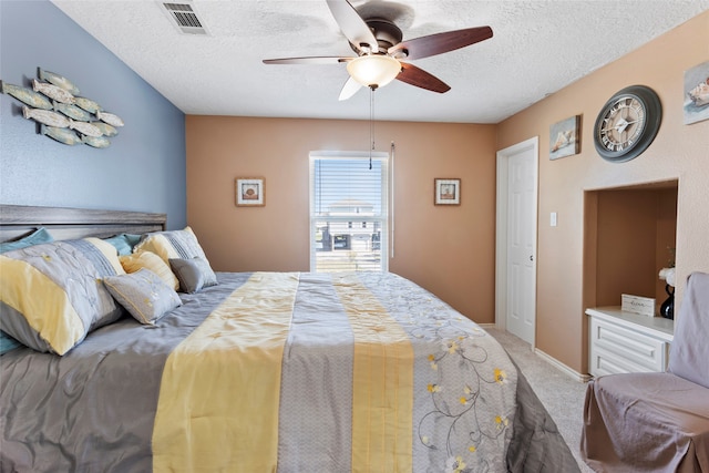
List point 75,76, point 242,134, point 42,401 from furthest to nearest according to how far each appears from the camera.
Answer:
point 242,134
point 75,76
point 42,401

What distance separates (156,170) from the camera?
3.00 m

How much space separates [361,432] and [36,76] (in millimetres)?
2236

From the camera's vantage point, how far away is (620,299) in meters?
2.76

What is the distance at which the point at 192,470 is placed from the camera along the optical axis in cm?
118

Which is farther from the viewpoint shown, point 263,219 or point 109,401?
point 263,219

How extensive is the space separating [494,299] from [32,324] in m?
3.94

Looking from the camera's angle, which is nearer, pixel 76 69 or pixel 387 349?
pixel 387 349

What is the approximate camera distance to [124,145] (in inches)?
98.8

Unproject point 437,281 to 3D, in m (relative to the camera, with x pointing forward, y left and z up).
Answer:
(3.95, -0.94, -0.52)

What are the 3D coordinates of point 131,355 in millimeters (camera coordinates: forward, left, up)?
(1233, 798, -424)

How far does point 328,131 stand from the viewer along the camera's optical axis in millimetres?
3762

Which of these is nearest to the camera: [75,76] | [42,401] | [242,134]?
[42,401]

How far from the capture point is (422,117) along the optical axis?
3715 millimetres

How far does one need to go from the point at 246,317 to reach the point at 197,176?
250 centimetres

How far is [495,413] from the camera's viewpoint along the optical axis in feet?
4.09

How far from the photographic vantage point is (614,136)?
2396mm

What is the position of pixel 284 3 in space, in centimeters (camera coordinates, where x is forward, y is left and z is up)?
(179, 37, 121)

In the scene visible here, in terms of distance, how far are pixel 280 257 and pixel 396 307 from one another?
2189mm

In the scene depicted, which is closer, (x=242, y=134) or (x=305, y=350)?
(x=305, y=350)

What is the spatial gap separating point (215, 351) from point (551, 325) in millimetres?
2921

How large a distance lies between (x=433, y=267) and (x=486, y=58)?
7.31 feet

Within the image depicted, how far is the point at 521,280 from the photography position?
3615mm
